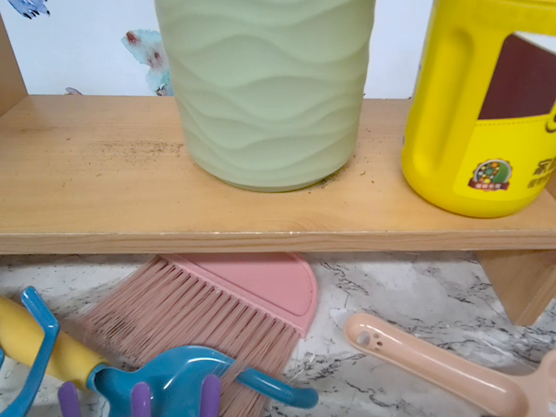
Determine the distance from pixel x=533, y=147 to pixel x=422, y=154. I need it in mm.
The real-world distance between pixel x=533, y=147 and pixel x=422, y=154 is approximately 46 mm.
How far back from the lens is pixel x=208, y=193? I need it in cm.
The z-distance from the camera to pixel x=208, y=193 is 18.9 cm.
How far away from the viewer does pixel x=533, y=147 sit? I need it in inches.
The camera is separated from pixel x=533, y=147 by 5.7 in.
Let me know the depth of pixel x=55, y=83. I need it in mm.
In this image, the depth of pixel x=55, y=83 is roughly 458 mm.
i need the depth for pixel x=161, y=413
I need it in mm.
Pixel x=161, y=413 lies at roughly 168 mm from the camera.
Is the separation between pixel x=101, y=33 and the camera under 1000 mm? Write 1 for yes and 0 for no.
1
